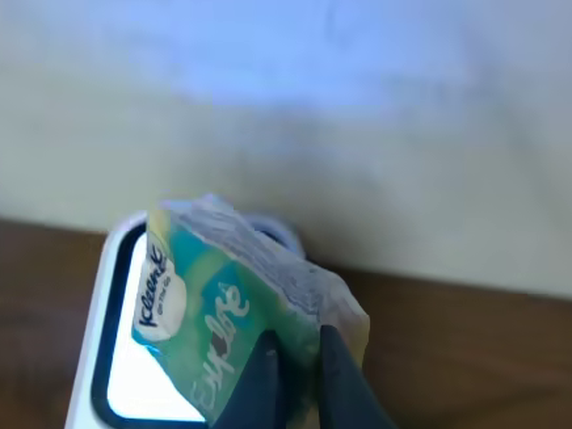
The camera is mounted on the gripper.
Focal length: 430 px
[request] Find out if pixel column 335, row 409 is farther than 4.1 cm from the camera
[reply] Yep.
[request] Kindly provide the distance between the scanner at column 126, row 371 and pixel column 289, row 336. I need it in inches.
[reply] My estimate is 4.0 in.
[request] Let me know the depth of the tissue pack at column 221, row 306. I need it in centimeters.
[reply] I'd estimate 9.8 cm.
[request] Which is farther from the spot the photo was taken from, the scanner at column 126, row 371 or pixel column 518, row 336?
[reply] Pixel column 518, row 336 is farther.
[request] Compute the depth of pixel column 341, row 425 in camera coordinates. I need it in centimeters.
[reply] 5.9 cm.
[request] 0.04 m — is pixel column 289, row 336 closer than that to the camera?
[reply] Nope.
